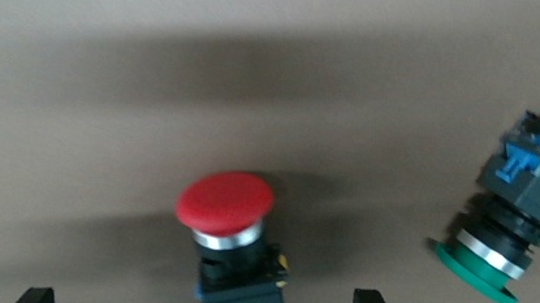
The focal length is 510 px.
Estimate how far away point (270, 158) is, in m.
0.218
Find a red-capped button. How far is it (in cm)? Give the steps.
Position in the image: (223, 204)
Opposite edges: (177, 204), (272, 204)
Span in pixels = 272 - 177 = 95 px
Actual span ≈ 3.8 cm
Depth = focal length × actual span / span in pixels = 510 × 3.8 / 95 = 20.4 cm
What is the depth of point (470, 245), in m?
0.211
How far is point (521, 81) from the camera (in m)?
0.218
